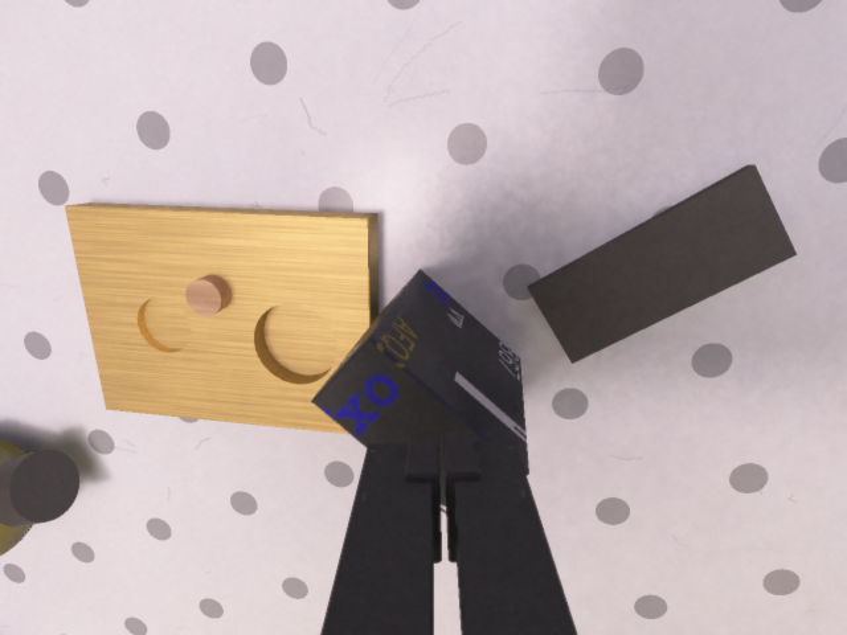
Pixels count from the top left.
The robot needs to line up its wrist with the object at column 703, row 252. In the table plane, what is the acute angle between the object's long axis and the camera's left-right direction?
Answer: ~33 degrees.
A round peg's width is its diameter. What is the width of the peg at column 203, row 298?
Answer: ~14 mm.
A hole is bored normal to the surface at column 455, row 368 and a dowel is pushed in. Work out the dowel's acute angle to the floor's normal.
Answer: ~90 degrees.
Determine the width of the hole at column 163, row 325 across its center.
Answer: ~23 mm.
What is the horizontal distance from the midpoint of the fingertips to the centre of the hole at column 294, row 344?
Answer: ~66 mm.
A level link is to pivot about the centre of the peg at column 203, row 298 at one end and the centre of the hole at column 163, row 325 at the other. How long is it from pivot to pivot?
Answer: ~28 mm.
